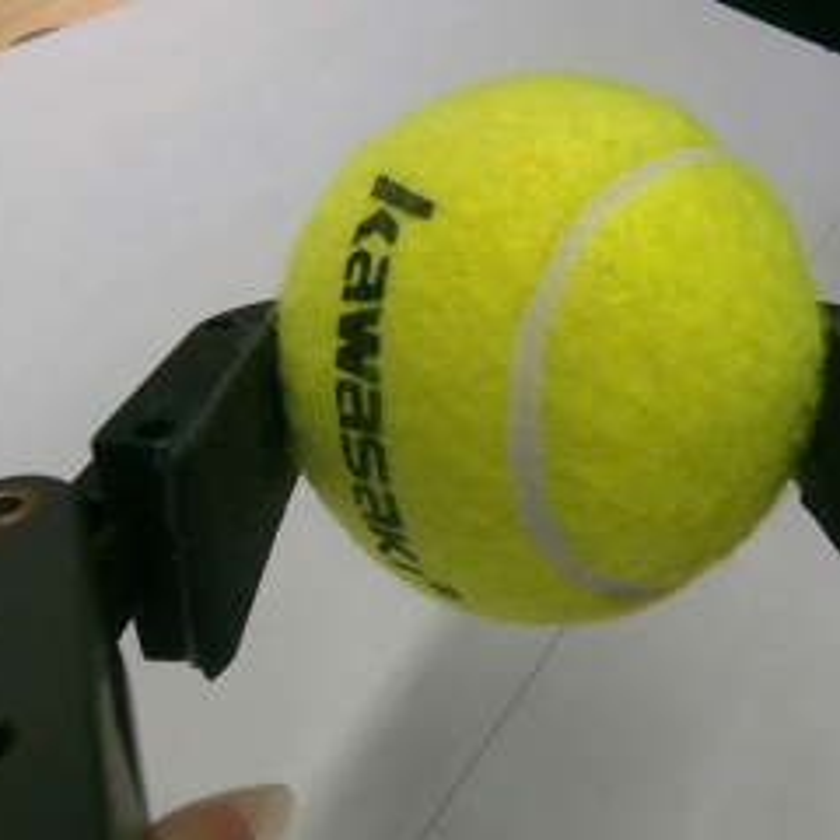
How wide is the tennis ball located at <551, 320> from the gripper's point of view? 6 centimeters
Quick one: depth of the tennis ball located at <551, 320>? 6 centimeters
